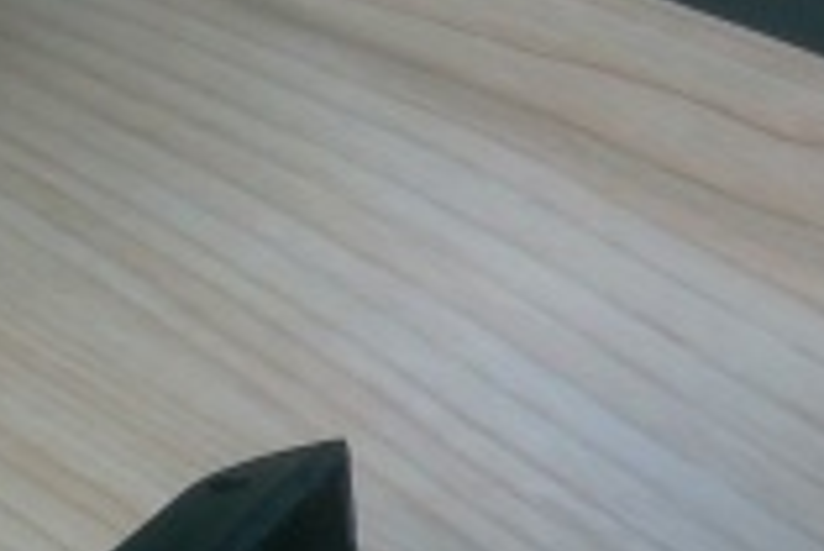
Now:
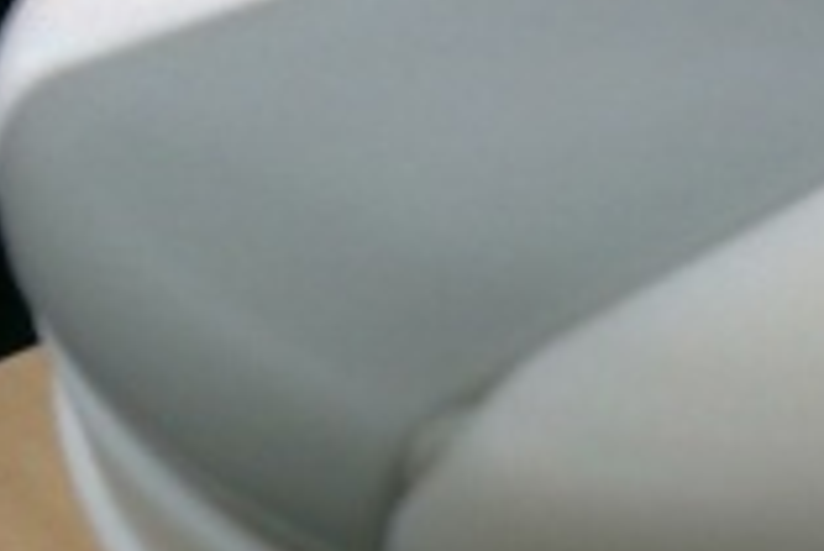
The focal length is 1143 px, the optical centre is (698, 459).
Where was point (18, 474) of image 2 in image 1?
out of view
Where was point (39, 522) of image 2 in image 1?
out of view
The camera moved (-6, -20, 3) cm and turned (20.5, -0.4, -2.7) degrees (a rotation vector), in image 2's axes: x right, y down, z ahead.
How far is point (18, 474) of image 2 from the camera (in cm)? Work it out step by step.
Same point in image 1: out of view, so can't triangulate
Depth by eye ≈ 44.0 cm
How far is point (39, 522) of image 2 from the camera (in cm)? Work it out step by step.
Same point in image 1: out of view, so can't triangulate
Depth by eye ≈ 41.9 cm
